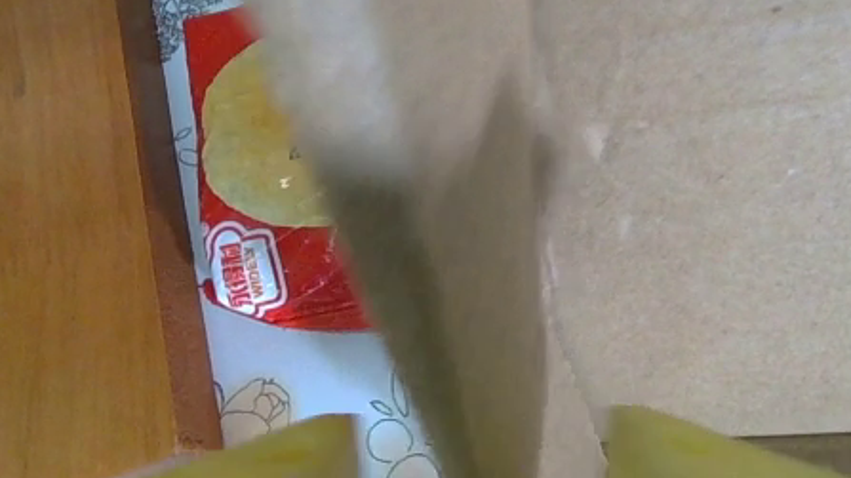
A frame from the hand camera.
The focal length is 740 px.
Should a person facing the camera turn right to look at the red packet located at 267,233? Yes.
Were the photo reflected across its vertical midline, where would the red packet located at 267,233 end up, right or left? Right.
